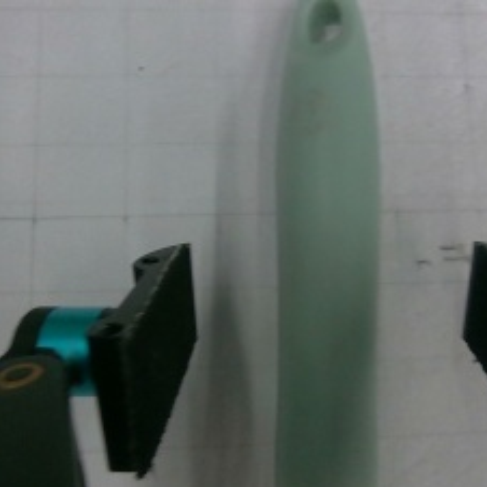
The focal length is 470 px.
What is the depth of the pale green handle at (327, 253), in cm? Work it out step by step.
Actual size ~ 2.1 cm
Edge pixels: (278, 253), (375, 254)
Apparent size = sqrt((375 - 278)**2 + (254 - 253)**2) = 97 px
Distance = focal length * actual size / apparent size = 470 * 2.1 / 97 = 10.2 cm
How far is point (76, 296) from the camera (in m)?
0.117
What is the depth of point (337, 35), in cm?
10.9
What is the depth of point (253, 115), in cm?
12.6
